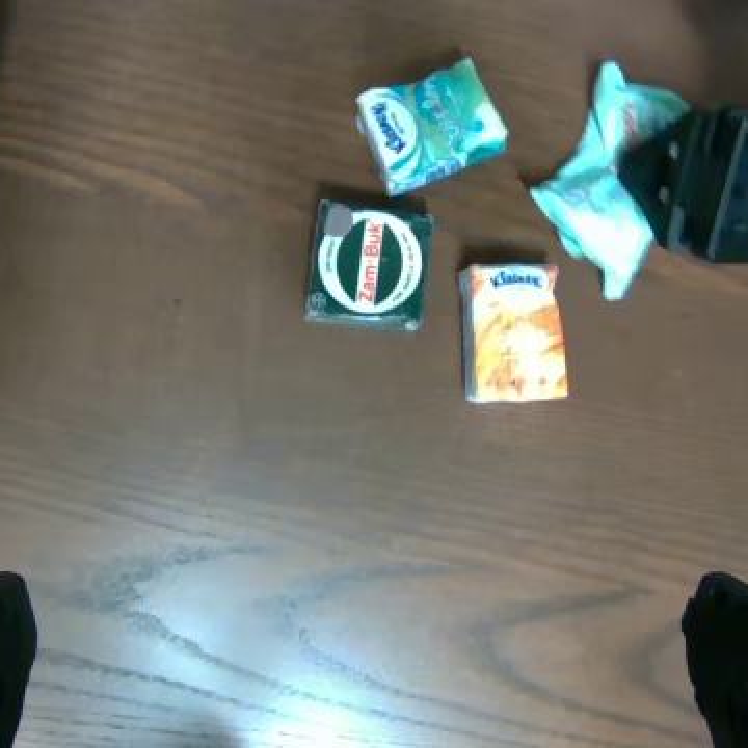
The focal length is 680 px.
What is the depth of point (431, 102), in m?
0.36
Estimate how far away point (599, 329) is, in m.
0.40
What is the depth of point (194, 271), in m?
0.38
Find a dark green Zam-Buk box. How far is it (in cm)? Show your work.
Pixel: (375, 239)
Edge pixels: (362, 322), (376, 209)
Apparent size = sqrt((376 - 362)^2 + (322 - 209)^2) = 114 px
Actual size: about 6.1 cm
Depth = focal length * actual size / apparent size = 680 * 6.1 / 114 = 36.4 cm
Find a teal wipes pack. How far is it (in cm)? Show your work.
Pixel: (429, 121)
Edge pixels: (370, 149), (489, 98)
Apparent size = sqrt((489 - 370)^2 + (149 - 98)^2) = 129 px
Actual size: about 6.9 cm
Depth = focal length * actual size / apparent size = 680 * 6.9 / 129 = 36.4 cm
